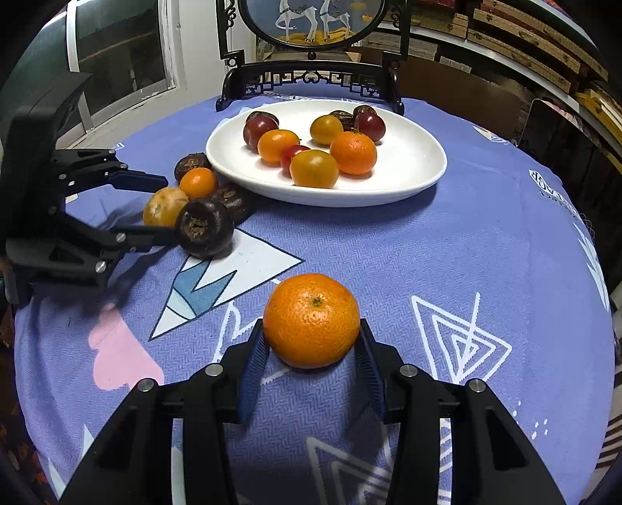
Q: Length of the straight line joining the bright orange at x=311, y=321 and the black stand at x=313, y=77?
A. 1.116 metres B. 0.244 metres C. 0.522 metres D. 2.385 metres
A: C. 0.522 metres
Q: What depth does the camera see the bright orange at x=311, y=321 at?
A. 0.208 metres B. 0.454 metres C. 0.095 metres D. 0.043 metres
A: C. 0.095 metres
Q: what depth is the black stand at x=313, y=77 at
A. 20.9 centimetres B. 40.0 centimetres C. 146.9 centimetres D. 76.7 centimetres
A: B. 40.0 centimetres
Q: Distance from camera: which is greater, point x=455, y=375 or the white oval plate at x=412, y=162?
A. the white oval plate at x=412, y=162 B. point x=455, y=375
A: A. the white oval plate at x=412, y=162
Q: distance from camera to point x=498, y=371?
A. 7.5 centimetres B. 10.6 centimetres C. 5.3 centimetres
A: B. 10.6 centimetres
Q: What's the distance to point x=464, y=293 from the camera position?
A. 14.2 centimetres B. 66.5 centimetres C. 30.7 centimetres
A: A. 14.2 centimetres
